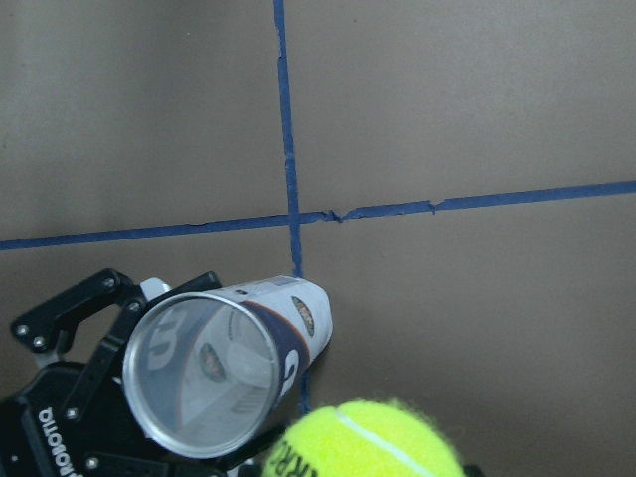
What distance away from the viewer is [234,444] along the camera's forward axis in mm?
216

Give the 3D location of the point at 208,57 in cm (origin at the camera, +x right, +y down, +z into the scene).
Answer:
(-11.2, -18.2, 46.4)

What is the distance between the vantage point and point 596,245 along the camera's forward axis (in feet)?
1.24

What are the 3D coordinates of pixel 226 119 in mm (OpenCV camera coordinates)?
(-92, -116, 454)

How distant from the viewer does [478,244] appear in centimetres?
39.7

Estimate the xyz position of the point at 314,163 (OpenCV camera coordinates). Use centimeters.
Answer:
(-0.4, -6.9, 43.2)

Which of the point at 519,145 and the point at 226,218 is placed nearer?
the point at 519,145

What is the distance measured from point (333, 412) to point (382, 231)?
0.898 ft

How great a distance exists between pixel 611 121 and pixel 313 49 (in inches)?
10.70

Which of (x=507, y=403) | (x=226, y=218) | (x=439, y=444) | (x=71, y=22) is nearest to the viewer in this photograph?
(x=439, y=444)

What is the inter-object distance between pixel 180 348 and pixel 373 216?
21.8 cm

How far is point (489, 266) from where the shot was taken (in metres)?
0.39

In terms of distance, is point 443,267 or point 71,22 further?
point 71,22

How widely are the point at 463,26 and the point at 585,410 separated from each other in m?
0.35

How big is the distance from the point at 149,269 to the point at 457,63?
0.35 meters

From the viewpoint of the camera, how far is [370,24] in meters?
0.44

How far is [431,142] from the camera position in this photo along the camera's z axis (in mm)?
413

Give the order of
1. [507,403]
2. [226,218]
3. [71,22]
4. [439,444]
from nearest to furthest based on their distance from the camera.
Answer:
1. [439,444]
2. [507,403]
3. [226,218]
4. [71,22]

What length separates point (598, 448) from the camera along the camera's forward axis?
0.36 metres

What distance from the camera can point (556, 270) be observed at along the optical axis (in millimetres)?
383

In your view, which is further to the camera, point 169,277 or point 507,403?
point 169,277

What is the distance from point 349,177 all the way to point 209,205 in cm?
13.9

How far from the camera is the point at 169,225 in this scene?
45.5 cm
